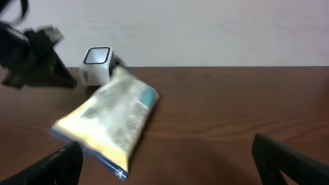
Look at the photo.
Please report the distance between the lens and the scanner near <97, 65>. [centimeters] Answer: 48.2
From this photo, how wide is the scanner near <97, 65> in centimeters? Answer: 10.2
Tell me how far into the scene the packet near <111, 121> sits, measured from the camera. [centimeters] Answer: 26.6
How far is the packet near <111, 121> to the scanner near <97, 65> in centimeters? Answer: 27.3
